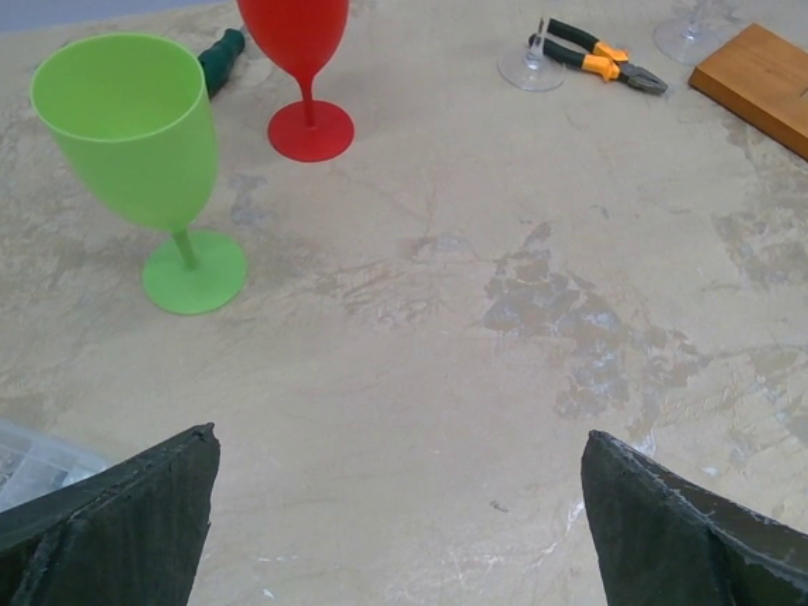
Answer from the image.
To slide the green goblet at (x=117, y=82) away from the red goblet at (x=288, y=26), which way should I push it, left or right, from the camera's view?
left

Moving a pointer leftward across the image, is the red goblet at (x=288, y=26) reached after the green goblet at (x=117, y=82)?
no

